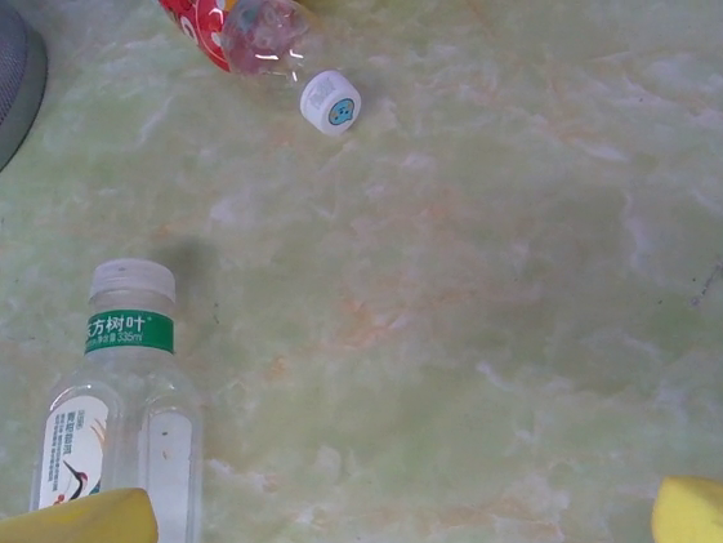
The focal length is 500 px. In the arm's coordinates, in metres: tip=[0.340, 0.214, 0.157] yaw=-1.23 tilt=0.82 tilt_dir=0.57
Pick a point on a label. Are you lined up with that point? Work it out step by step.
Label: at (75, 424)
Spot straight below the gripper: (476, 500)
Error right in the picture ≈ -0.163 m
Error up in the picture ≈ 0.033 m
Picture right, in the arm's axes = (cos(yaw), sin(yaw)) = (cos(-1.23), sin(-1.23)) = (0.334, -0.942)
Picture up, in the arm's axes = (-sin(yaw), cos(yaw)) = (0.942, 0.334)
Move = error right × picture right + error up × picture up = -0.163 × (0.334, -0.942) + 0.033 × (0.942, 0.334) = (-0.023, 0.165) m
Target = tip + move = (0.340, 0.214) + (-0.023, 0.165) = (0.317, 0.379) m
Distance to move = √((-0.023)² + 0.165²) = 0.167 m
Lined up (within 0.02 m)? 0.167 ≥ 0.02, so no
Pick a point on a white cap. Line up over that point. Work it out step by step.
White cap: at (330, 99)
Spot straight below the gripper: (476, 500)
Error right in the picture ≈ -0.058 m
Error up in the picture ≈ 0.200 m
Picture right, in the arm's axes = (cos(yaw), sin(yaw)) = (cos(-1.23), sin(-1.23)) = (0.334, -0.942)
Picture up, in the arm's axes = (-sin(yaw), cos(yaw)) = (0.942, 0.334)
Move = error right × picture right + error up × picture up = -0.058 × (0.334, -0.942) + 0.200 × (0.942, 0.334) = (0.169, 0.121) m
Target = tip + move = (0.340, 0.214) + (0.169, 0.121) = (0.509, 0.335) m
Distance to move = √(0.169² + 0.121²) = 0.208 m
Lined up before moving (within 0.02 m)? 0.208 ≥ 0.02, so no
